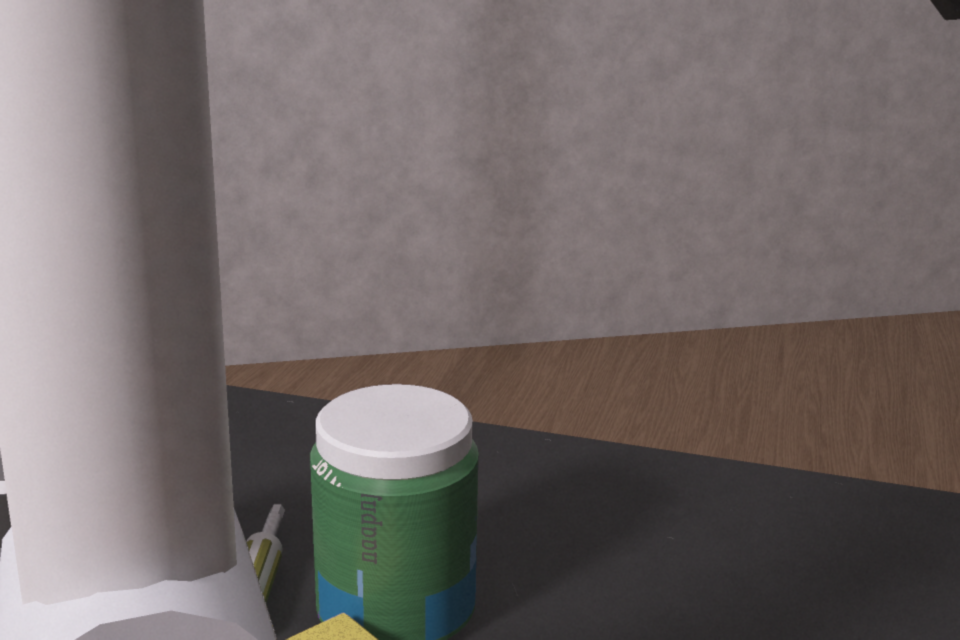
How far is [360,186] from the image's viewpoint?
9.774ft

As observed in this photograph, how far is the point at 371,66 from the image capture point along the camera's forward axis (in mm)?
2873

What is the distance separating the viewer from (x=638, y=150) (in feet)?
10.213

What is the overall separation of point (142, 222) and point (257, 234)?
274.2 centimetres

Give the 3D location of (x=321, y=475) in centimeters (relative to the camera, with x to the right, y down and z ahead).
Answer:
(-7.4, 7.3, 55.7)

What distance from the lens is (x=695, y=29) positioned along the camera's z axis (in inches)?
119.06

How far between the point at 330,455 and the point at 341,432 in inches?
0.47

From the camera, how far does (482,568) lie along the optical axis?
2.139 feet

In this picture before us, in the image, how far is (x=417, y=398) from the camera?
1.938ft

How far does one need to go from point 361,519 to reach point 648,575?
18.4 centimetres

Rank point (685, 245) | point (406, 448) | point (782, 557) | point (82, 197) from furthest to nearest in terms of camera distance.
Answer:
point (685, 245), point (782, 557), point (406, 448), point (82, 197)

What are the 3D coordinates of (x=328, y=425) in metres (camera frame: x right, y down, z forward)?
(-0.072, 0.050, 0.562)

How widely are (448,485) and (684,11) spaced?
264.8 cm

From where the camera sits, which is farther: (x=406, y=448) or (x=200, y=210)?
(x=406, y=448)

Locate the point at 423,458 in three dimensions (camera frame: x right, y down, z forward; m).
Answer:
(-0.026, 0.063, 0.542)

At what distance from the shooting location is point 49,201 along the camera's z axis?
0.862ft

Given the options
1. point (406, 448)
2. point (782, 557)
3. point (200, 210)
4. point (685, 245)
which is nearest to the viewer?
point (200, 210)

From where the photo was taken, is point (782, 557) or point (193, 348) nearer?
point (193, 348)

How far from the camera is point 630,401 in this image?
9.595 ft

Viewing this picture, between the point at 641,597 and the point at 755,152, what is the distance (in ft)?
8.895

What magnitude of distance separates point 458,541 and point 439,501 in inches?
1.16

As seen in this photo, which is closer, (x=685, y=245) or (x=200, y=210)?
(x=200, y=210)

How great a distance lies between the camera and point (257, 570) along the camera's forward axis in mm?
610
